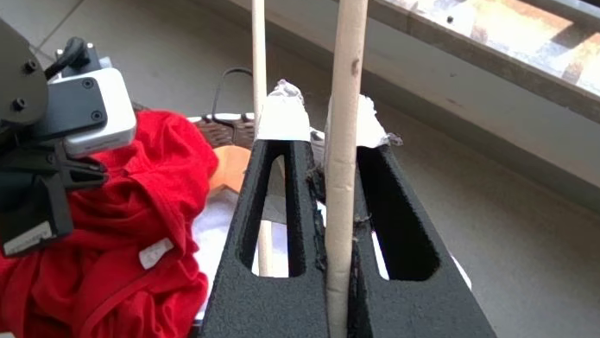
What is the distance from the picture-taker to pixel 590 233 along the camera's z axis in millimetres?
782

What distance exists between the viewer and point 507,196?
2.708 feet

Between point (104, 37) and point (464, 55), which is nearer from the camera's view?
point (464, 55)

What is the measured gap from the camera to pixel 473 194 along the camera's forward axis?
838 mm

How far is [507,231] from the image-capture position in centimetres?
81.2

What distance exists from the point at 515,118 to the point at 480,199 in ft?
0.558

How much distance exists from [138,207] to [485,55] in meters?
0.404

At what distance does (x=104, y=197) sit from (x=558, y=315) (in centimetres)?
61.6

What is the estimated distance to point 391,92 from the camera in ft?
2.801

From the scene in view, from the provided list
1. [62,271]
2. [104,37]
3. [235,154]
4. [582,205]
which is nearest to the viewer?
[62,271]

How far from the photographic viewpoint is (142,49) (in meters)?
1.010

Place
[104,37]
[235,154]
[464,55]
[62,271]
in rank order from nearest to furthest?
[62,271]
[235,154]
[464,55]
[104,37]

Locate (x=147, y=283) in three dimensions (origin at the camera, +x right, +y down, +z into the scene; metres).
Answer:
(-0.119, 0.088, 0.436)

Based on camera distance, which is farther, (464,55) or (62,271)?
(464,55)

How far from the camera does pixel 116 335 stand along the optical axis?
1.418 ft

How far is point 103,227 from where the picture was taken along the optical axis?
431mm

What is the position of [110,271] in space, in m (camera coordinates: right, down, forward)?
(-0.146, 0.078, 0.428)

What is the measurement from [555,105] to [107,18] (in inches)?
31.80

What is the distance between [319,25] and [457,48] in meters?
0.231

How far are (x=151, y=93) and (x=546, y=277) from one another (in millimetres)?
680

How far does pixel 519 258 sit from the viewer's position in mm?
798

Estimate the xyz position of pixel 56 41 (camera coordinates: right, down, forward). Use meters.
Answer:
(-0.475, -0.248, 1.052)
